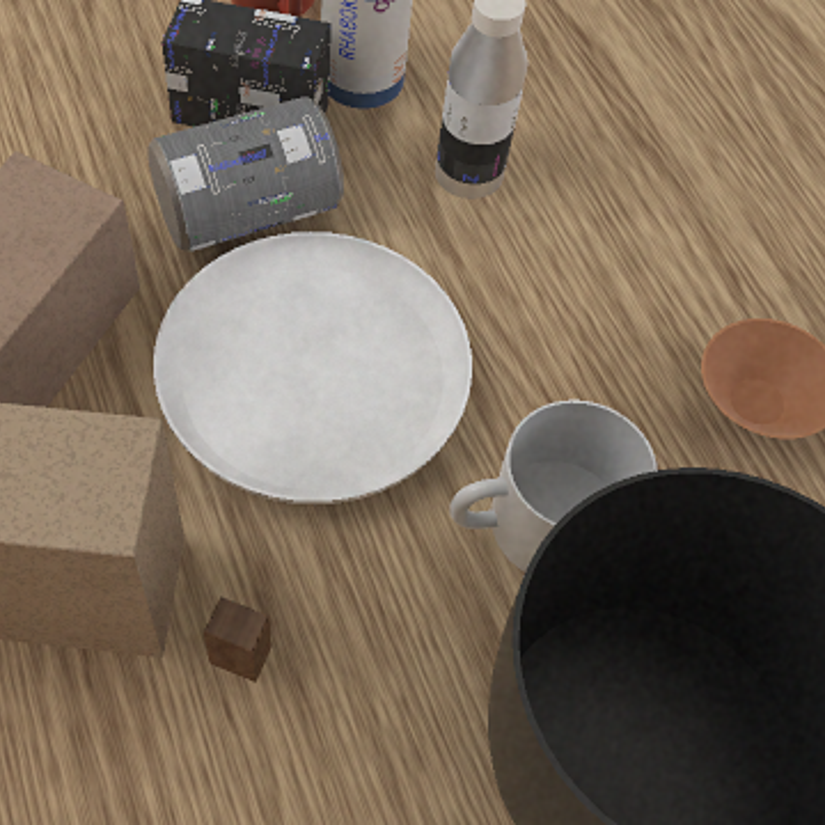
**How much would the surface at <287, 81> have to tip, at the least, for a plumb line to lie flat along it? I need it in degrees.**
About 0 degrees.

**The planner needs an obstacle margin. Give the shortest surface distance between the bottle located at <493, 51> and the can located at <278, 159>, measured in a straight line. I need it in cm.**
About 7.5cm.

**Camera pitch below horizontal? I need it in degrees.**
About 59 degrees.

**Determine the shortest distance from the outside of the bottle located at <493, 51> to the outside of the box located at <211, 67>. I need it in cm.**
About 8.5cm.

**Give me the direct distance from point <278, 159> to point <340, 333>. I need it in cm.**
About 11.4cm.

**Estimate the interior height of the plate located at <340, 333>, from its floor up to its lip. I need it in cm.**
About 1.7cm.

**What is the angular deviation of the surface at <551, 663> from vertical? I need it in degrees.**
About 90 degrees.

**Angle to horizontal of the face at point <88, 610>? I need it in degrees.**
About 90 degrees.

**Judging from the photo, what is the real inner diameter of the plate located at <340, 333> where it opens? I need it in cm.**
About 18.7cm.

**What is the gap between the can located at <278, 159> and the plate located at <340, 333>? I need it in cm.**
About 0.7cm.

